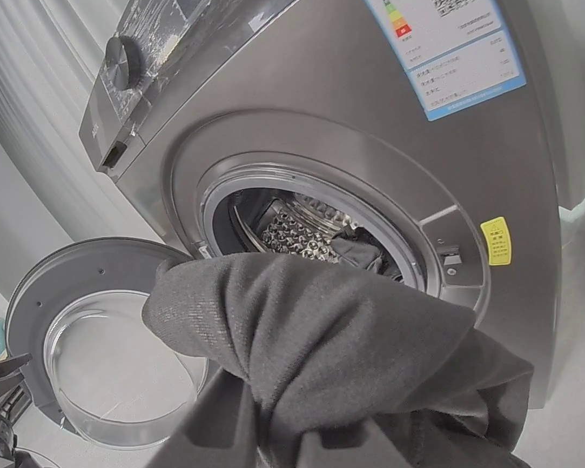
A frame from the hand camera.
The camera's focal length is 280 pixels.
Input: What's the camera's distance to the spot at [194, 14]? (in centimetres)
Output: Around 16.8 centimetres.
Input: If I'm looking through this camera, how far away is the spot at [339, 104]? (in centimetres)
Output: Around 19.1 centimetres.
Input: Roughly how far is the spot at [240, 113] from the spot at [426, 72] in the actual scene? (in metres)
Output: Around 0.161 metres.
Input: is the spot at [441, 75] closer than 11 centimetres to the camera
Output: No.
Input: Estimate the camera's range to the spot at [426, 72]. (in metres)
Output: Around 0.149 metres.
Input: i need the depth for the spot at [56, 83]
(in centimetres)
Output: Around 114.1 centimetres.
